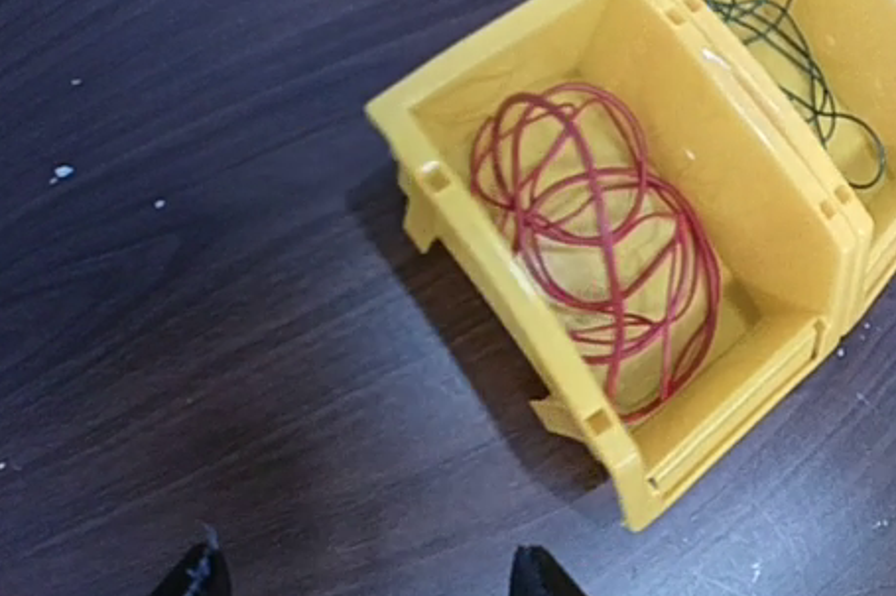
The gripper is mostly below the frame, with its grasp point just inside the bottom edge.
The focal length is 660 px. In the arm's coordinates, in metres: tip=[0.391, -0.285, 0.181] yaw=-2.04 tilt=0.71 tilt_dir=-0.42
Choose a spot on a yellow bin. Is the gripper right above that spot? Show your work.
Yellow bin: at (605, 28)
Where the gripper would land: (384, 485)
Error right in the picture ≈ 0.090 m
Error up in the picture ≈ 0.176 m
Picture right, in the arm's axes = (cos(yaw), sin(yaw)) = (cos(-2.04), sin(-2.04)) = (-0.452, -0.892)
Picture up, in the arm's axes = (-sin(yaw), cos(yaw)) = (0.892, -0.452)
Move = error right · picture right + error up · picture up = 0.090 · (-0.452, -0.892) + 0.176 · (0.892, -0.452) = (0.116, -0.160) m
Goal = tip + move = (0.391, -0.285) + (0.116, -0.160) = (0.507, -0.445) m
Distance to move = √(0.116² + (-0.160)²) = 0.198 m
Lined up (within 0.02 m)? 0.198 ≥ 0.02, so no
